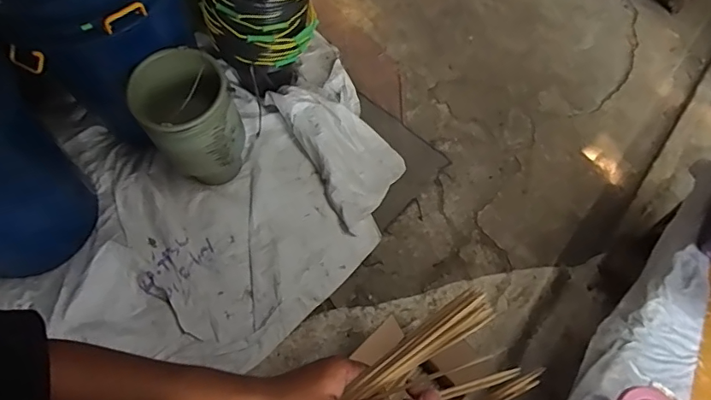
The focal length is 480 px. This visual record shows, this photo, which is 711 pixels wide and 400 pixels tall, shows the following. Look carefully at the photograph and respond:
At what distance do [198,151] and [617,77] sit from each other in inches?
58.96

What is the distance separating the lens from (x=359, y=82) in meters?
1.646

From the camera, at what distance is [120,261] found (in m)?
1.322

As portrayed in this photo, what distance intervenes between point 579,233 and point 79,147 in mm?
1564

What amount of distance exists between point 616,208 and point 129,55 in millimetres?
1484

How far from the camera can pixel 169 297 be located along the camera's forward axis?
4.339ft

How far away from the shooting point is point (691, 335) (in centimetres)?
99.0

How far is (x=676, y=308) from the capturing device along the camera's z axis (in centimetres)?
100.7

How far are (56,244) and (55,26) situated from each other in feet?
2.265

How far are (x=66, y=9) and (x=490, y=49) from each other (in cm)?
136.9

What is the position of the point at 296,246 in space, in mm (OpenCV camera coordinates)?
(-171, 136, 1405)

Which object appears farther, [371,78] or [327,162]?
[371,78]

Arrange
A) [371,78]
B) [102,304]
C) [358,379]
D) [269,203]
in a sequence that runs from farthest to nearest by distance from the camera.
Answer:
[371,78]
[269,203]
[102,304]
[358,379]

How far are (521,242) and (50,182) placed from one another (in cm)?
136.8

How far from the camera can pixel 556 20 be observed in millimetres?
1859

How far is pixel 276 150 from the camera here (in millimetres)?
1515

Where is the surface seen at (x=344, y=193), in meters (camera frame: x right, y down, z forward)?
(-0.032, -0.019, 1.430)

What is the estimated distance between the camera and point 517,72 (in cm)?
173.6

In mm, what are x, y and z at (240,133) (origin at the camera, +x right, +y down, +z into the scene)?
(-320, -184, 1337)

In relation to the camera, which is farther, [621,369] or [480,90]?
[480,90]

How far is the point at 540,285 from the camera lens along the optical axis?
4.728 feet

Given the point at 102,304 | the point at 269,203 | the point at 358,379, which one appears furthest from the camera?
the point at 269,203

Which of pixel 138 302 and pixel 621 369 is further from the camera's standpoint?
pixel 138 302
